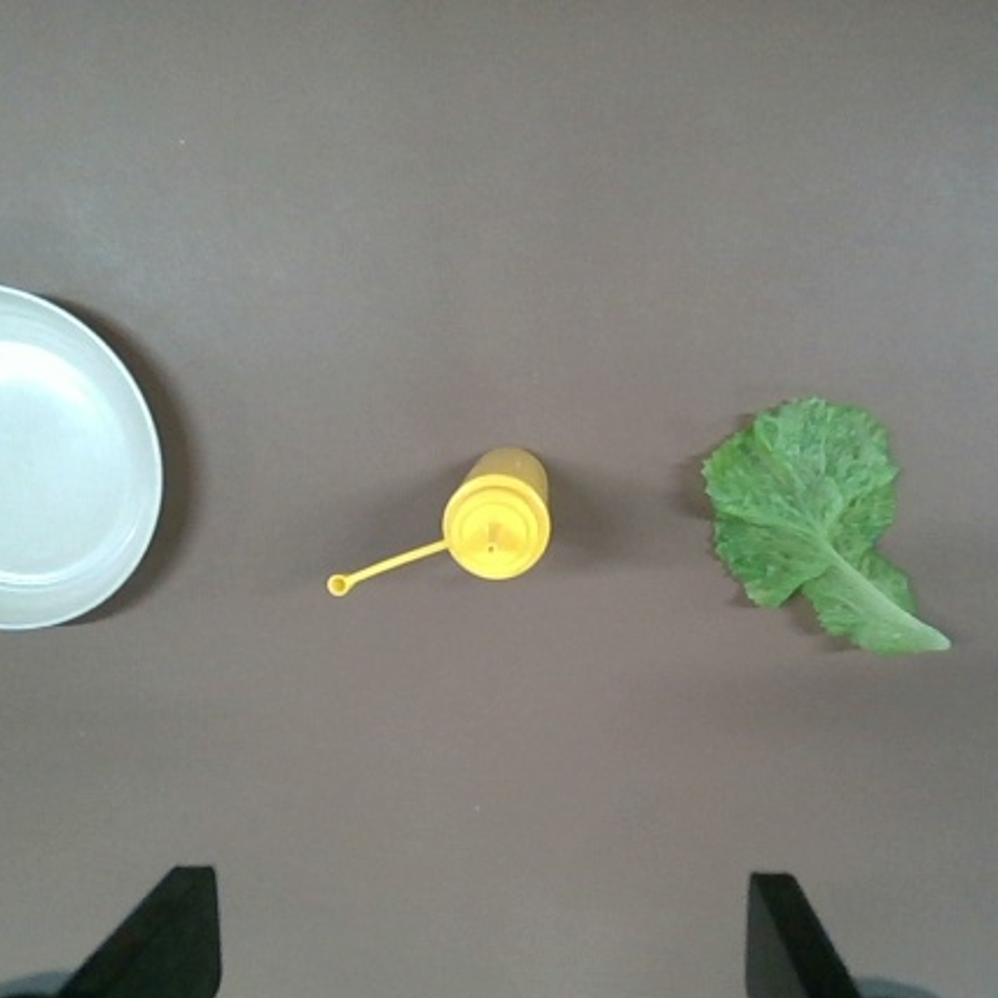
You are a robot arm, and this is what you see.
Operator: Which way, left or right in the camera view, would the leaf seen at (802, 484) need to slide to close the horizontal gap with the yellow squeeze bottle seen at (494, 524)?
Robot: left
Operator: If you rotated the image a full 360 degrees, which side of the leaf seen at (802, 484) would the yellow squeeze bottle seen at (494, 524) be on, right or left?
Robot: left
